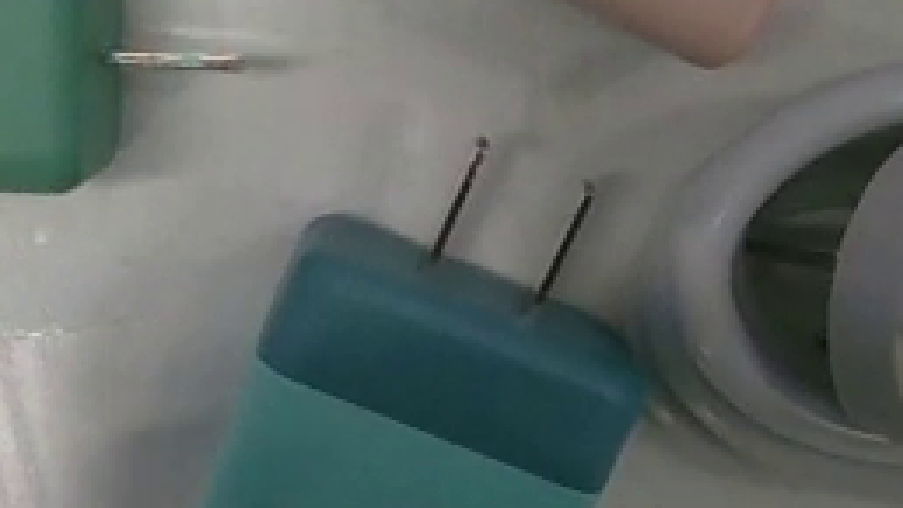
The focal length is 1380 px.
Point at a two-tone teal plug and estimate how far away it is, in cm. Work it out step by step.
Location: (435, 429)
Edge pixels: (261, 346), (603, 489)
Apparent size = √((603 − 261)² + (489 − 346)²) = 371 px
Actual size ≈ 4.0 cm
Distance = focal length × actual size / apparent size = 1380 × 4.0 / 371 = 14.9 cm
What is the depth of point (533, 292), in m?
0.168
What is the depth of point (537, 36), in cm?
16.1
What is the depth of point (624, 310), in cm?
16.9
